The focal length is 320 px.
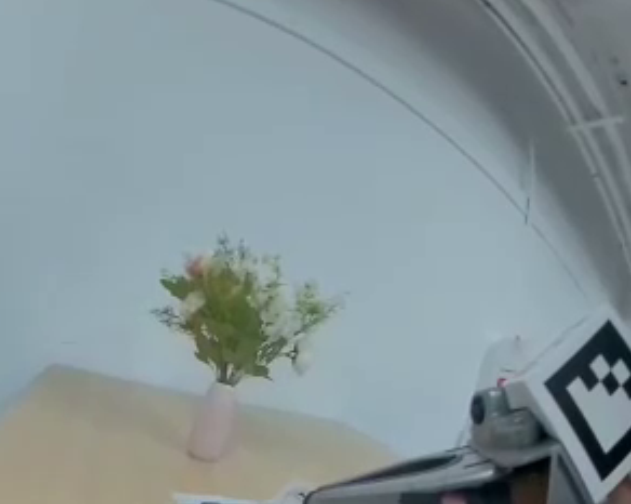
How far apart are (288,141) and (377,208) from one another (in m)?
0.420

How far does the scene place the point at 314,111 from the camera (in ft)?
4.102

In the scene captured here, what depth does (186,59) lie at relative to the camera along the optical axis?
1.012m

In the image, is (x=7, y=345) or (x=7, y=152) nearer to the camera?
(x=7, y=345)

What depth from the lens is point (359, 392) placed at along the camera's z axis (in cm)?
118.4

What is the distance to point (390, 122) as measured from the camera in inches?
58.14

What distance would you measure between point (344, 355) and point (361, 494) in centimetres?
105.9

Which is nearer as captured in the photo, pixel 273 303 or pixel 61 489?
pixel 61 489

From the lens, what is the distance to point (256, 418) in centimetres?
76.7

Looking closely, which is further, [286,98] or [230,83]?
[286,98]

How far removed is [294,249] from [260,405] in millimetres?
520

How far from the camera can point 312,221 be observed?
3.805 feet

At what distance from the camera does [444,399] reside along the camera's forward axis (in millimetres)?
1486

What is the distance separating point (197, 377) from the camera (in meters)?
0.850

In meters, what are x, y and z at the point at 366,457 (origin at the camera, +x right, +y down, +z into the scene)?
(0.151, 0.475, 0.704)

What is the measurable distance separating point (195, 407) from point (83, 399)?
288 millimetres

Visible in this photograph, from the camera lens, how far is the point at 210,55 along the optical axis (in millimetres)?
1062

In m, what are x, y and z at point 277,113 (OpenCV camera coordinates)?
(-0.110, -0.479, 1.159)

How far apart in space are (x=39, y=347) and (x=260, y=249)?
2.338 feet

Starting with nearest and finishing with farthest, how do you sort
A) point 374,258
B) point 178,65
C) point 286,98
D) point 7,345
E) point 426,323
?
1. point 7,345
2. point 178,65
3. point 286,98
4. point 374,258
5. point 426,323

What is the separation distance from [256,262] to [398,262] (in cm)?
101.2

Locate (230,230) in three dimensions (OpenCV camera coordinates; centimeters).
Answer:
(-25.1, -7.1, 98.6)

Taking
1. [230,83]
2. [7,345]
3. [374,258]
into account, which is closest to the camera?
[7,345]
